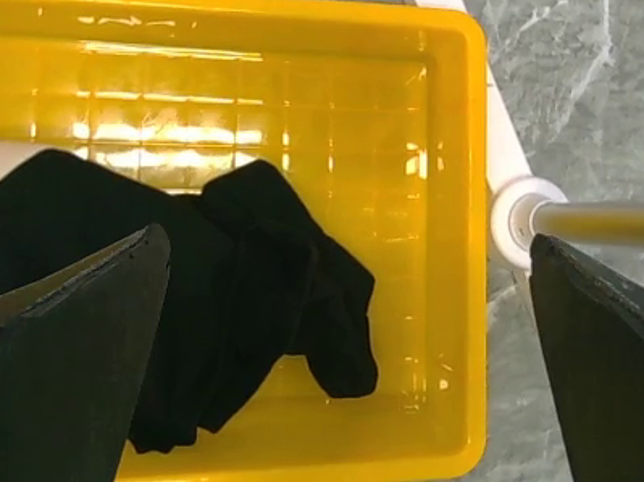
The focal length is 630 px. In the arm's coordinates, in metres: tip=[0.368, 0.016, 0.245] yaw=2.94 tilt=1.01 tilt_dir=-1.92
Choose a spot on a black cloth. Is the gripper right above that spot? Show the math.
Black cloth: at (262, 290)
Spot straight below the gripper: (282, 241)
Offset right in the picture ≈ -0.009 m
Offset up in the picture ≈ -0.024 m
Picture right, in the arm's axes = (cos(yaw), sin(yaw)) = (cos(2.94), sin(2.94)) = (-0.980, 0.200)
Picture up, in the arm's axes = (-sin(yaw), cos(yaw)) = (-0.200, -0.980)
Move = offset right · picture right + offset up · picture up = -0.009 · (-0.980, 0.200) + (-0.024) · (-0.200, -0.980) = (0.014, 0.022) m
New position = tip + move = (0.368, 0.016) + (0.014, 0.022) = (0.382, 0.038) m
Distance to move = √(0.014² + 0.022²) = 0.026 m
Lined up (within 0.02 m)? 0.026 ≥ 0.02, so no
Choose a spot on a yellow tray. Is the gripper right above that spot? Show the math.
Yellow tray: at (171, 86)
Spot straight below the gripper: (282, 241)
Offset right in the picture ≈ -0.061 m
Offset up in the picture ≈ 0.088 m
Picture right, in the arm's axes = (cos(yaw), sin(yaw)) = (cos(2.94), sin(2.94)) = (-0.980, 0.200)
Picture up, in the arm's axes = (-sin(yaw), cos(yaw)) = (-0.200, -0.980)
Move = offset right · picture right + offset up · picture up = -0.061 · (-0.980, 0.200) + 0.088 · (-0.200, -0.980) = (0.042, -0.098) m
New position = tip + move = (0.368, 0.016) + (0.042, -0.098) = (0.410, -0.082) m
Distance to move = √(0.042² + (-0.098)²) = 0.107 m
Lined up (within 0.02 m)? 0.107 ≥ 0.02, so no
